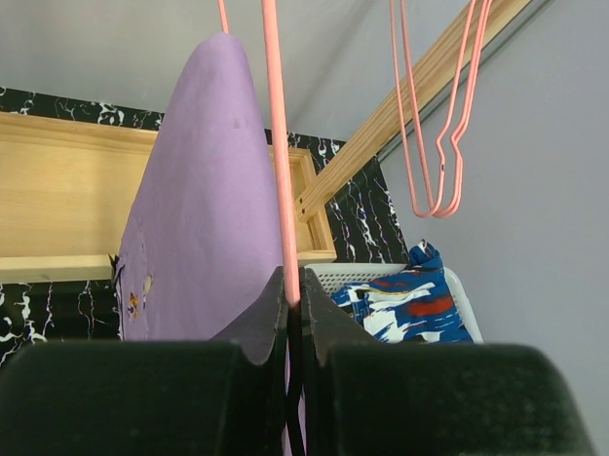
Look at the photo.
What depth would a depth sensor at the camera report for the spot at x=598, y=356, in cm? No need to be exact. Don't use digits.
fifty-five centimetres
What depth would a depth sensor at the camera report for the spot at x=376, y=133, in cm? No need to be exact. Don't use digits.
fifty-four centimetres
What depth would a depth sensor at the camera report for the spot at x=567, y=67, in cm? No need to be exact. Don't use digits.
sixty centimetres
What depth would a depth sensor at the camera report for the spot at x=40, y=43, in cm? No need to be exact. Don't use digits.
fifty-five centimetres
What depth would a depth sensor at the camera report for the spot at x=437, y=260, in cm? No need to be exact. Don't use digits.
sixty-four centimetres
What depth would a depth sensor at the camera report for the spot at x=26, y=168, in cm? No need to be exact. Don't use digits.
fifty-five centimetres
the camera and the spot at x=106, y=93 less than 130 centimetres apart?
yes
Measure the straight-line distance from the spot at x=376, y=133 to the spot at x=437, y=260. I need it in cm. No need to be exact. Don't use digits.
twenty-five centimetres
